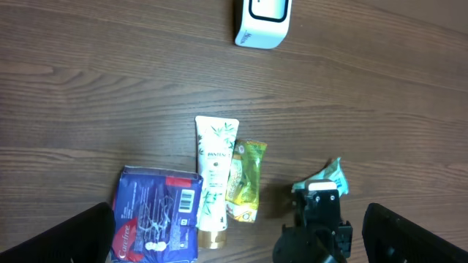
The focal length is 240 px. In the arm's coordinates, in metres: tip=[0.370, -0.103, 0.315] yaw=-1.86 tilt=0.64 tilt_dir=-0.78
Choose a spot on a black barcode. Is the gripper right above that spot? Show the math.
Black barcode: pixel (187, 196)
Going straight down, the gripper lands at: (172, 171)
Gap right in the picture ≈ 0.021 m
Gap up in the picture ≈ -0.036 m
Picture right, in the arm's axes = (cos(yaw), sin(yaw)) = (cos(-1.86), sin(-1.86)) = (-0.285, -0.958)
Picture up, in the arm's axes = (-sin(yaw), cos(yaw)) = (0.958, -0.285)
Move = gap right * picture right + gap up * picture up = 0.021 * (-0.285, -0.958) + (-0.036) * (0.958, -0.285) = (-0.040, -0.010) m
Goal = tip + move = (0.370, -0.103) + (-0.040, -0.010) = (0.330, -0.113) m
Distance to move = sqrt((-0.040)^2 + (-0.010)^2) = 0.041 m
Lined up (within 0.02 m)? 0.041 >= 0.02, so no
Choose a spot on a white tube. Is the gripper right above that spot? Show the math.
White tube: pixel (216, 128)
Going straight down, the gripper lands at: (172, 171)
Gap right in the picture ≈ 0.074 m
Gap up in the picture ≈ 0.071 m
Picture right, in the arm's axes = (cos(yaw), sin(yaw)) = (cos(-1.86), sin(-1.86)) = (-0.285, -0.958)
Picture up, in the arm's axes = (-sin(yaw), cos(yaw)) = (0.958, -0.285)
Move = gap right * picture right + gap up * picture up = 0.074 * (-0.285, -0.958) + 0.071 * (0.958, -0.285) = (0.047, -0.091) m
Goal = tip + move = (0.370, -0.103) + (0.047, -0.091) = (0.417, -0.194) m
Distance to move = sqrt(0.047^2 + (-0.091)^2) = 0.102 m
Lined up (within 0.02 m)? 0.102 >= 0.02, so no
